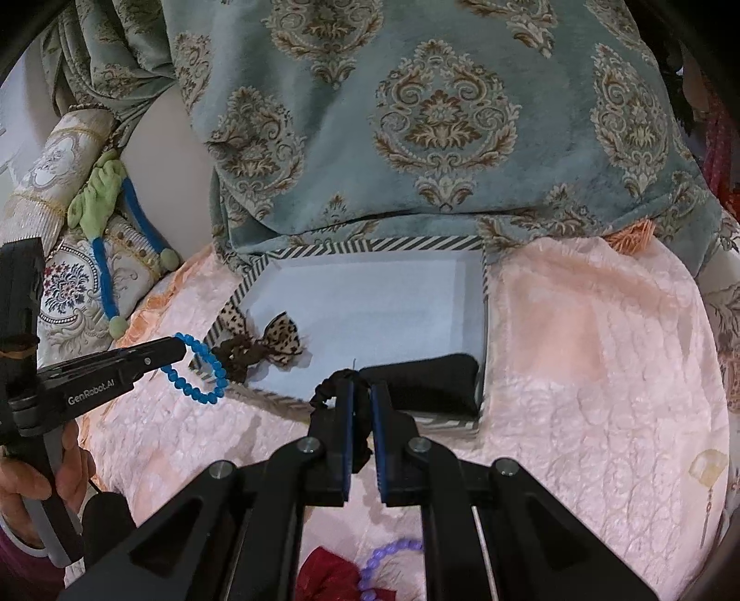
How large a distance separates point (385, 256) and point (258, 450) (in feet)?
0.911

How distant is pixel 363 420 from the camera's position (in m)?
0.116

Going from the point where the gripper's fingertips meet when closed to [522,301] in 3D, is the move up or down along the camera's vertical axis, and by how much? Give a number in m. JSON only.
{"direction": "up", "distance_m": 0.051}

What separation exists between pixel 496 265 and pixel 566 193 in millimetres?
151

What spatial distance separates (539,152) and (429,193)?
0.167 m

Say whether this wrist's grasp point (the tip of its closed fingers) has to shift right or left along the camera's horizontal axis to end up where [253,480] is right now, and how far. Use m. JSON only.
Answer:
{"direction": "left", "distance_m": 0.031}

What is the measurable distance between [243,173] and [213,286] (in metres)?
0.225

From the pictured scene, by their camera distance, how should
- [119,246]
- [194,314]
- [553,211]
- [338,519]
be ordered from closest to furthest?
[338,519] → [553,211] → [194,314] → [119,246]

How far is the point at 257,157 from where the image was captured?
414mm

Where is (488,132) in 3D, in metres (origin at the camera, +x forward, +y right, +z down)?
(0.280, 0.168, -0.235)

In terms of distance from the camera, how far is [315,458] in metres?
0.074

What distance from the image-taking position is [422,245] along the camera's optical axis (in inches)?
13.34

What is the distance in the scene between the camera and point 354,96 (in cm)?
32.5

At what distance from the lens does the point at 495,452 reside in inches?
7.08

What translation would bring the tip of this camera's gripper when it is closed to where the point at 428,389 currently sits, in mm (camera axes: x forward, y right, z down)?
(73, 52, 18)

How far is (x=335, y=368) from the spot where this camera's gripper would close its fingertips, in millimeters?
157

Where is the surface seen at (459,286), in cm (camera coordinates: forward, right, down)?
(30.6, 11.6, -3.3)

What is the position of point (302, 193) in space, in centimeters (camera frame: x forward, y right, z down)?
(43.6, -9.2, -20.4)

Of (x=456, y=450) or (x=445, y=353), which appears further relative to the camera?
(x=445, y=353)

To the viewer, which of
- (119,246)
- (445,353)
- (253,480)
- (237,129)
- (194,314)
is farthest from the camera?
(119,246)

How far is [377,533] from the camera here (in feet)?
0.531

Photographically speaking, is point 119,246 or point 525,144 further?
point 119,246

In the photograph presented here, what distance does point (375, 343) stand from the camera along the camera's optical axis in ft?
0.951

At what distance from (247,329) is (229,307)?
43 millimetres

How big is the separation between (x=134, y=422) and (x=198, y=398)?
0.816 ft

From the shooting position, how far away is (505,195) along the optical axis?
0.310 m

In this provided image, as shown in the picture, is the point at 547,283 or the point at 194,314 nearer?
the point at 547,283
